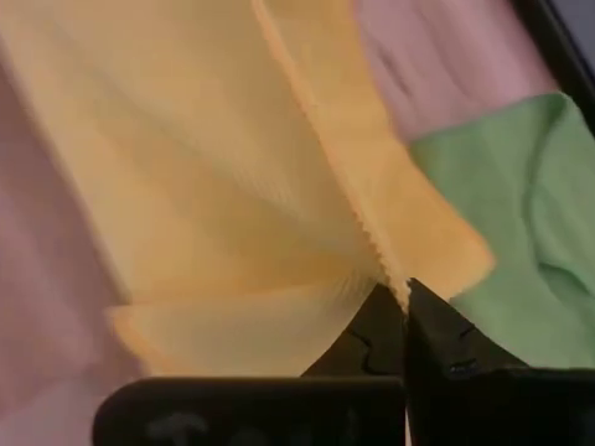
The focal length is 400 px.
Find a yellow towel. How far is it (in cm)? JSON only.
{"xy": [159, 138], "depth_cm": 18.0}
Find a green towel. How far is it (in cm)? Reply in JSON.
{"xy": [591, 301], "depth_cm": 26.7}
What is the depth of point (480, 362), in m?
0.06
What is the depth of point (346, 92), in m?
0.23
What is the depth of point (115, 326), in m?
0.16
